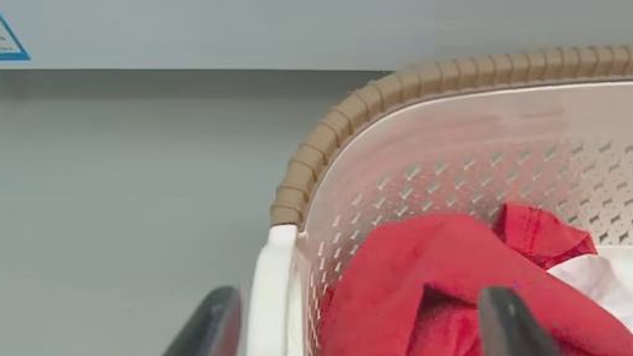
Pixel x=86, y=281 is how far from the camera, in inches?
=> Maybe 12.6 in.
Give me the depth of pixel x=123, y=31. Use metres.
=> 0.318 m, roughly.
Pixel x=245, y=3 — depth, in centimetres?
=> It's about 30.3 cm away.
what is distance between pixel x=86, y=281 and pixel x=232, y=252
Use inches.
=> roughly 3.0 in
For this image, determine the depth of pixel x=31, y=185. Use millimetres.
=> Looks like 343 mm.
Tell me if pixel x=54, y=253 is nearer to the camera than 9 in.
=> No
